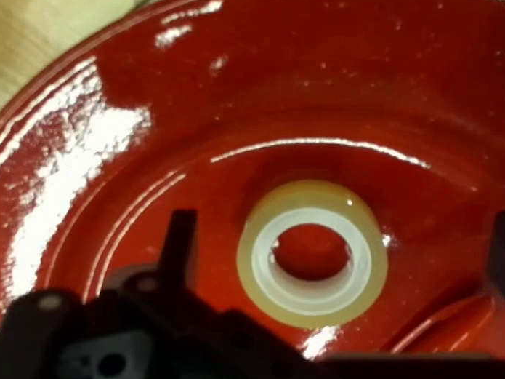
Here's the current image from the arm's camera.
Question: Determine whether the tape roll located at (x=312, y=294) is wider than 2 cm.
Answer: Yes

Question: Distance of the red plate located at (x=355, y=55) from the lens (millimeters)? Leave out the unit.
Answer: 139

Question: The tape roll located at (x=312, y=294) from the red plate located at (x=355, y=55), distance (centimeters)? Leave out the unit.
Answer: 7.7

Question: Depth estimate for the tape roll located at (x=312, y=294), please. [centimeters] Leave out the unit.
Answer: 17.0

